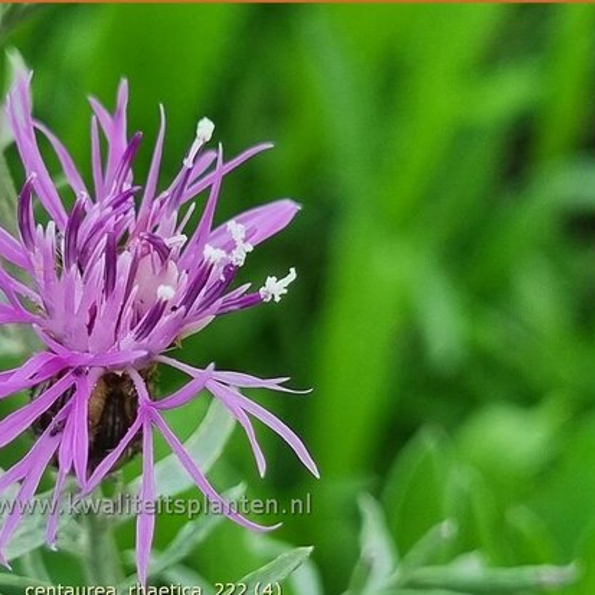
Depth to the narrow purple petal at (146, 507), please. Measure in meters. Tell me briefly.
Around 0.132 m.
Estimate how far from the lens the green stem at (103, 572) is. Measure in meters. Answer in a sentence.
I'd say 0.150 m.
